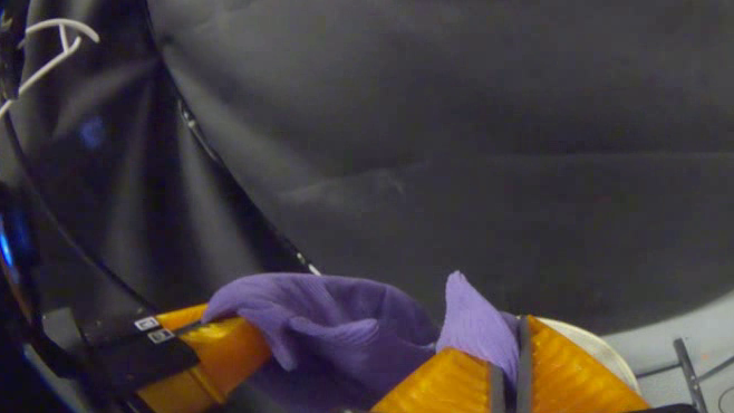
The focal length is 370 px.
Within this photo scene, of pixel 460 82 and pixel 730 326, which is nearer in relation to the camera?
pixel 460 82

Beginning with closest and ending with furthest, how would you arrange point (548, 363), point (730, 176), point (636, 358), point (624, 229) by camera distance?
point (548, 363) → point (730, 176) → point (624, 229) → point (636, 358)

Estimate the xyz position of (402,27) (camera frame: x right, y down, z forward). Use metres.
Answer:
(0.026, -0.241, 0.383)

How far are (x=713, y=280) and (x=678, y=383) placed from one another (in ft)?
1.159

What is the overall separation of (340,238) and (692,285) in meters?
0.768

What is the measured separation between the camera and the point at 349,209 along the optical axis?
65.6 centimetres

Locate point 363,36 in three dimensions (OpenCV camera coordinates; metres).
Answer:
(-0.022, -0.240, 0.414)

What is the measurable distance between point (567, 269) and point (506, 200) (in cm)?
22.9

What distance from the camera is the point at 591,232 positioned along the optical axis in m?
0.496

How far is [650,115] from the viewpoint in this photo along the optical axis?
320mm

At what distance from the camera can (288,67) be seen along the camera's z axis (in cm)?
49.1

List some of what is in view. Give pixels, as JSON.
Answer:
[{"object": "purple garment", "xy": [326, 329]}]

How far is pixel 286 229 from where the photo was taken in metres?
0.745

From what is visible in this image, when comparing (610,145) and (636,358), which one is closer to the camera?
(610,145)

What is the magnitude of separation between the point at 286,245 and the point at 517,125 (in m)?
0.565

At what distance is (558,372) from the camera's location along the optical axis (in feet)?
0.292

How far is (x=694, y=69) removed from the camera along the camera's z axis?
25.1cm

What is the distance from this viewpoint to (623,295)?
0.598 metres
